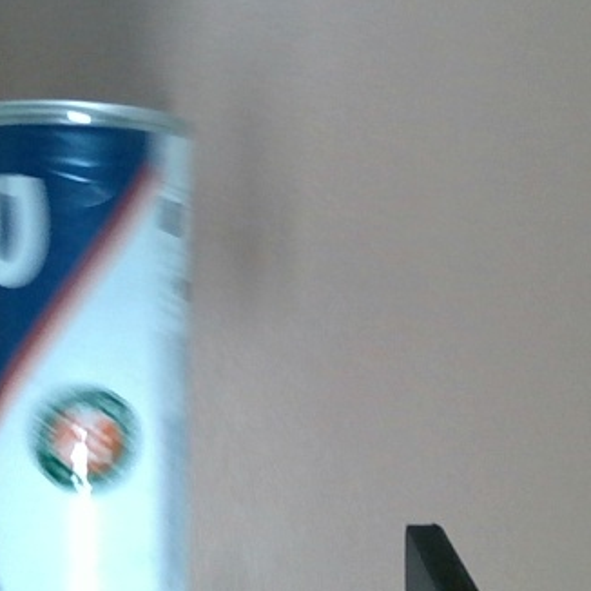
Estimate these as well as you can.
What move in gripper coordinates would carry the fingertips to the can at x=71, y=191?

Left by 1.2 in, then up by 3.2 in, then forward by 0.6 in.

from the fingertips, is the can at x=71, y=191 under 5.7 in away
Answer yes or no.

Yes.

